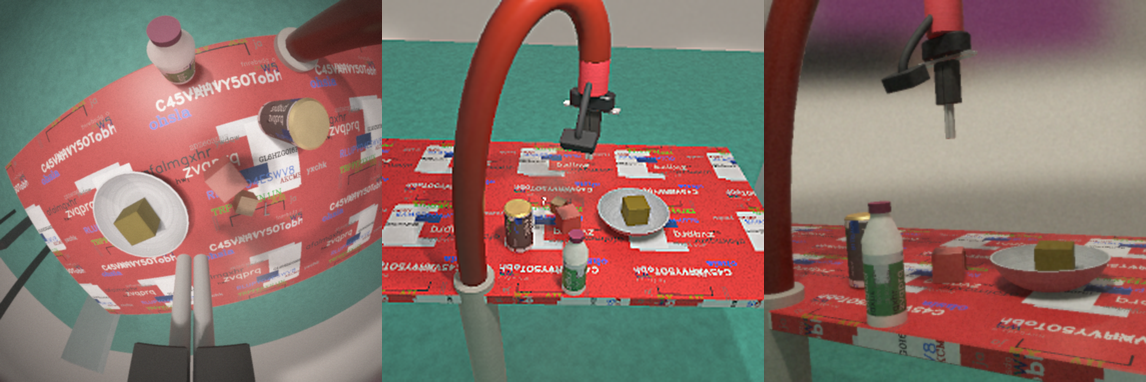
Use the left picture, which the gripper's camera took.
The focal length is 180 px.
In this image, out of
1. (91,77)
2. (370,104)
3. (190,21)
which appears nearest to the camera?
(370,104)

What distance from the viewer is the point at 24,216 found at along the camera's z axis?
1.547 m

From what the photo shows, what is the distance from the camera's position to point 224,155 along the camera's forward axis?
308mm

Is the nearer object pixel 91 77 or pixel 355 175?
pixel 355 175

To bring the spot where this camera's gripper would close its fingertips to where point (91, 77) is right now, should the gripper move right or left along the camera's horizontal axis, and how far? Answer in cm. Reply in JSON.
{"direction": "left", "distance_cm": 73.8}

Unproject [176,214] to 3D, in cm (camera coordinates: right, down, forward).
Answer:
(-2.8, 4.6, 34.7)

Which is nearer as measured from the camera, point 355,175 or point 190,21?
point 355,175

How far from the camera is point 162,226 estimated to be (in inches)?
14.66

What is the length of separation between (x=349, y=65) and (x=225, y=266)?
57.2cm

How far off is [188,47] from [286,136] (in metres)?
0.156

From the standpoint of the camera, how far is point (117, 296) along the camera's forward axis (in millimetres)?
510

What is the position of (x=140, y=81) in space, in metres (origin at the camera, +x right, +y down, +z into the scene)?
(-0.088, -0.189, 0.264)

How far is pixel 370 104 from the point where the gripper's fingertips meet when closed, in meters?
0.515

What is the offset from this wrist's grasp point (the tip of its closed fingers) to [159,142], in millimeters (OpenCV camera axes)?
(-57, -124, 211)

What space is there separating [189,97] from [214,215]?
0.764 feet

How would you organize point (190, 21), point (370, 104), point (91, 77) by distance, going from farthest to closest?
point (91, 77), point (190, 21), point (370, 104)

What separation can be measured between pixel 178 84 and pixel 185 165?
5.68 inches

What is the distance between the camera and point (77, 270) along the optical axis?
1.535 ft

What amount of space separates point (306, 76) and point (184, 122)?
25.5 cm

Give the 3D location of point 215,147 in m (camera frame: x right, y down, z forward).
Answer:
(0.043, -0.077, 0.310)

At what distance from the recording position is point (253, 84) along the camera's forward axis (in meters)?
0.262

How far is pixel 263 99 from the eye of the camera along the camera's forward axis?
0.892ft

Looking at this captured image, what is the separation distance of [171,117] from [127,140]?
0.090 meters

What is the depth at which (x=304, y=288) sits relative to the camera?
1907 mm

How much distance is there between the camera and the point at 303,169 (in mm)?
320

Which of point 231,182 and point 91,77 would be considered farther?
point 91,77
